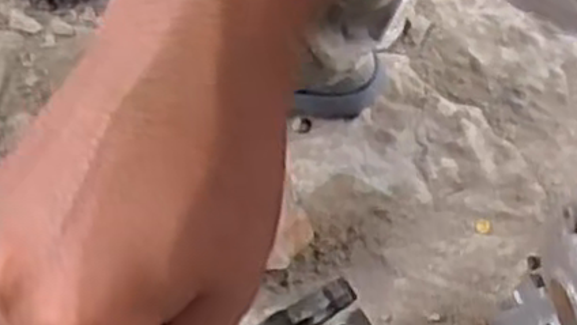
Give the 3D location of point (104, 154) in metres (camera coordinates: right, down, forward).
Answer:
(-0.044, -0.002, 0.241)

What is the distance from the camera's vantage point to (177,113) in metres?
0.242

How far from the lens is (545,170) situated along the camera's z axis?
854 millimetres

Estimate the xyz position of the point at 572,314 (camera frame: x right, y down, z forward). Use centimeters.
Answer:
(19.0, 10.2, 62.9)

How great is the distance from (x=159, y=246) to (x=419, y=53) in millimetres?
693

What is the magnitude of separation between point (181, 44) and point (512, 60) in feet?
2.234

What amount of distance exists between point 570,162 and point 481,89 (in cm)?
10.8

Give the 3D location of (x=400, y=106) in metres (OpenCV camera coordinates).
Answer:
(0.102, -0.050, 0.872)

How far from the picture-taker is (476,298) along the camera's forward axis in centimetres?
79.9

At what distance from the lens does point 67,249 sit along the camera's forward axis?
23.8 cm

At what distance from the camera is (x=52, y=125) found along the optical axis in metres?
0.260

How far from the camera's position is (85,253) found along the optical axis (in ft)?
0.774

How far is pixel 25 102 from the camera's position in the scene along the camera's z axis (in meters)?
0.942

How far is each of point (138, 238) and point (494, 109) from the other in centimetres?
67.8

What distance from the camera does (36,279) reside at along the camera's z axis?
9.45 inches

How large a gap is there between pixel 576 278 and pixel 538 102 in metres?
0.291

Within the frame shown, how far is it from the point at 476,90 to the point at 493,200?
0.115m

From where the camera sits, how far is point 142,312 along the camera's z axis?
0.240m
